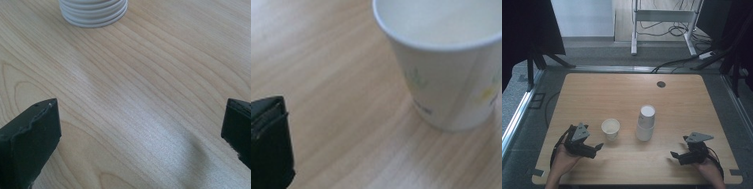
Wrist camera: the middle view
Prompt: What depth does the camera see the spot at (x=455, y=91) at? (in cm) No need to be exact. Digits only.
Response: 14

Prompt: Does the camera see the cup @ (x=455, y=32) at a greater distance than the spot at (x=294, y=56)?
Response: no

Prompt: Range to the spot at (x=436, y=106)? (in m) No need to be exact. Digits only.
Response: 0.16

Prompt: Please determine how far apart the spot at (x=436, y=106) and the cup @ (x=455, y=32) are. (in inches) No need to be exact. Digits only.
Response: 2

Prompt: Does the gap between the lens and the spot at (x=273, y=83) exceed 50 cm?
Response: no

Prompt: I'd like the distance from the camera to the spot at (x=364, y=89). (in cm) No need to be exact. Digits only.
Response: 22

